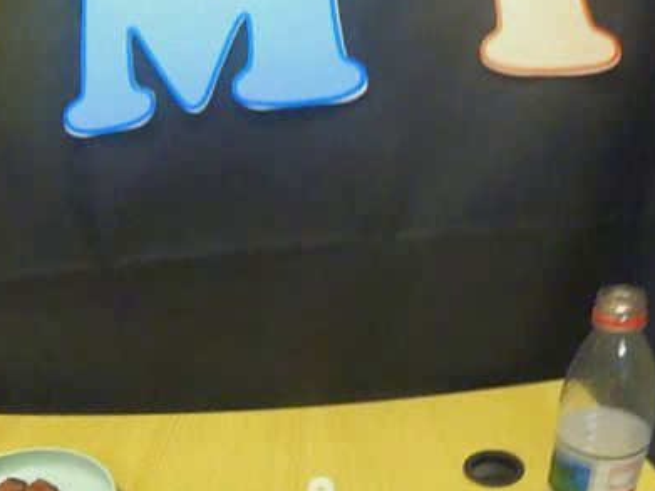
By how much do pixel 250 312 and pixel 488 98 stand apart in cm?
36.6

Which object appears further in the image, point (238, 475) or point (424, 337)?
point (424, 337)

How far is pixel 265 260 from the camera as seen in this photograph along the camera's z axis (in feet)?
1.855

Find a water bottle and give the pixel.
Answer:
[602, 421]

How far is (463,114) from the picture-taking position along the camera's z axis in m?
0.541

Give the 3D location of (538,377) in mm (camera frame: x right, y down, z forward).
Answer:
(250, 174, 584)

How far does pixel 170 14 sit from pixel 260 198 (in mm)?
262

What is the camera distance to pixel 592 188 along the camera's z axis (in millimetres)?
547

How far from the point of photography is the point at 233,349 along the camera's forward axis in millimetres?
581

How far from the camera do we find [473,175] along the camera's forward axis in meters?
0.549

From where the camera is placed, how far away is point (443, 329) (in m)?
0.577

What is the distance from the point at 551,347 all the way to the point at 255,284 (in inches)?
13.77

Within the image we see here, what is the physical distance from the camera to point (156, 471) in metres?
0.450

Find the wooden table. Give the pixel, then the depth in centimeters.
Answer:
(221,454), 47.4 centimeters

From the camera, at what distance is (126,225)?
1.837ft

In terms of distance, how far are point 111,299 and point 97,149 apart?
18.9 centimetres

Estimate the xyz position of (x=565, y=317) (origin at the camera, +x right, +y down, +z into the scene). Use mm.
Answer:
(274, 90, 572)

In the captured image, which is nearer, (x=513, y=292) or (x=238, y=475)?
(x=238, y=475)
